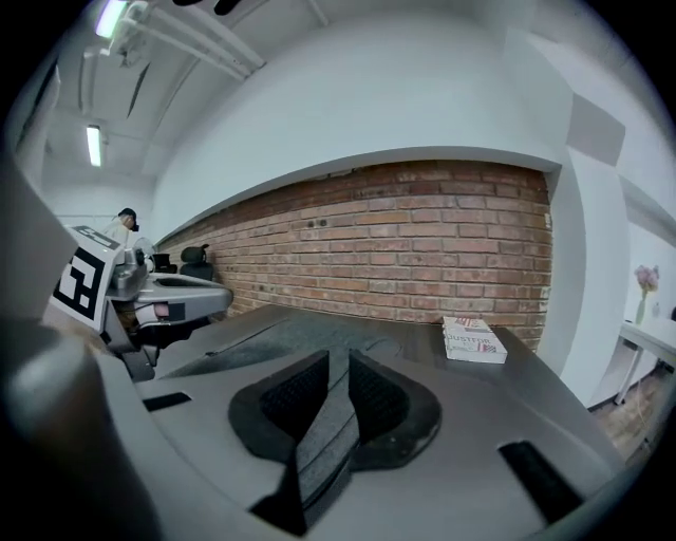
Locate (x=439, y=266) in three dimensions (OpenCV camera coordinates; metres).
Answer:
(0.393, -0.020, 0.564)

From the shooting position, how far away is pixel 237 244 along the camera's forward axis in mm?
1020

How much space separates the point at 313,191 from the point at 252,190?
35.4cm

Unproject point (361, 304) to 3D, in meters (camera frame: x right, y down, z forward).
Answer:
(0.101, 0.148, 0.703)

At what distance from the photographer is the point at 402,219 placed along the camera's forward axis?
0.603 metres

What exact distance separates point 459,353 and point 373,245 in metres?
0.493

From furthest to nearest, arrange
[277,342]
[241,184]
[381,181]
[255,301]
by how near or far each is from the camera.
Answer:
[255,301] > [241,184] > [381,181] > [277,342]

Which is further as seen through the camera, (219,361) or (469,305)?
(469,305)

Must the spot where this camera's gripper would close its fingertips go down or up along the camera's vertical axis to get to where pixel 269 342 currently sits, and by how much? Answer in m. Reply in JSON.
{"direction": "down", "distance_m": 0.183}

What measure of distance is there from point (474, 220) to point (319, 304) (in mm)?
780

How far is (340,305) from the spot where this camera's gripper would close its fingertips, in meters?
0.646

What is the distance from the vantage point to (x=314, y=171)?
24.69 inches

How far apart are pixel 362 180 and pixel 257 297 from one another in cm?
92.2

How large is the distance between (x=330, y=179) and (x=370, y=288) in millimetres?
551

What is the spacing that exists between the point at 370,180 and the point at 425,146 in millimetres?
267

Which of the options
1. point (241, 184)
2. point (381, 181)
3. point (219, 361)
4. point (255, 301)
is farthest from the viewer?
point (255, 301)

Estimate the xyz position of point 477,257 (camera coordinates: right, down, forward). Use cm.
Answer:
(53.3, -5.6, 50.0)

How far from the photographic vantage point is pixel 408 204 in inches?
23.14

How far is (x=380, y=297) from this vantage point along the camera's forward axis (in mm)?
666

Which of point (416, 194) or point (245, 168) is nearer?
point (416, 194)

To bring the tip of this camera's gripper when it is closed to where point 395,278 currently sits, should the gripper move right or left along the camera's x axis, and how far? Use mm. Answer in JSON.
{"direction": "right", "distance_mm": 239}

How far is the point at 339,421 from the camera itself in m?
0.221

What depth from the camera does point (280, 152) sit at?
2.120 ft

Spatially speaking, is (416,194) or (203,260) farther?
(203,260)

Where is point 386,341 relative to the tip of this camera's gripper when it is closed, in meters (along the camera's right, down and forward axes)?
(0.161, 0.177, 0.384)

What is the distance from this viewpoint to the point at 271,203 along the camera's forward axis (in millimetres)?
859

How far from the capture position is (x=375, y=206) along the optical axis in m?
0.640
